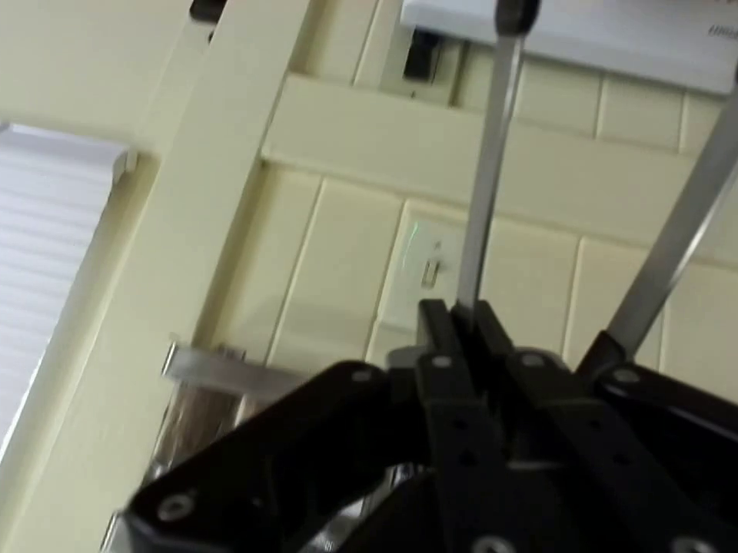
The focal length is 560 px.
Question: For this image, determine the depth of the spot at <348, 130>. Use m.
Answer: 0.596 metres

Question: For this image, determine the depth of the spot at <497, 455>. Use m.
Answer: 0.091 metres

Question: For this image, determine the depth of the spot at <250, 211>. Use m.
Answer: 0.583 metres

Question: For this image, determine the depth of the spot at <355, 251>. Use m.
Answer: 0.558 metres

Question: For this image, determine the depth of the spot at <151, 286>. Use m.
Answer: 0.527 metres

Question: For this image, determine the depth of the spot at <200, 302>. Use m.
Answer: 0.526 metres

